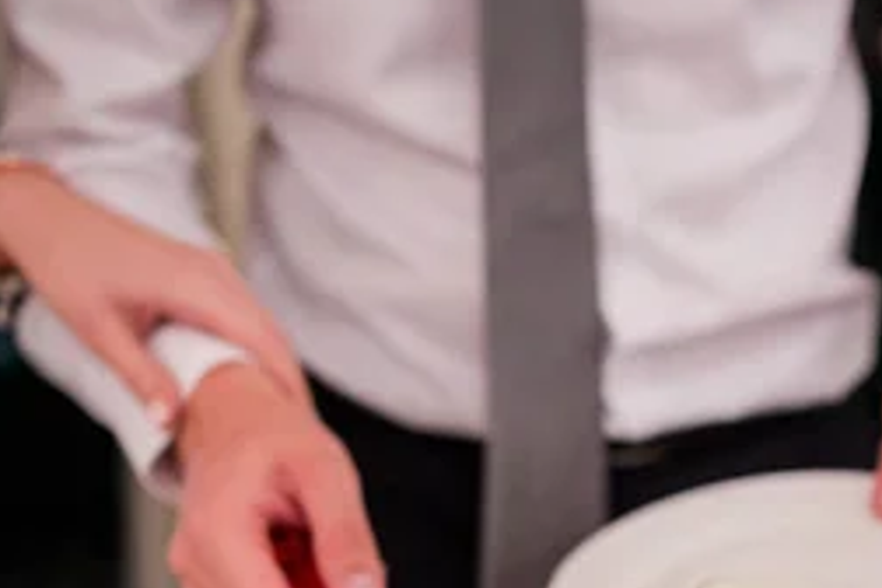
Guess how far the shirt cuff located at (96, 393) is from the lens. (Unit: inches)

54.9 inches

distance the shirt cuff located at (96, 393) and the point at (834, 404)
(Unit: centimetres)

40.5 centimetres

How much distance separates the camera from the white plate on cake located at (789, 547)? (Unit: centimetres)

133.7 centimetres

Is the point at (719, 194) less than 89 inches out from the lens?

yes

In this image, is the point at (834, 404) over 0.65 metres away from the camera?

yes

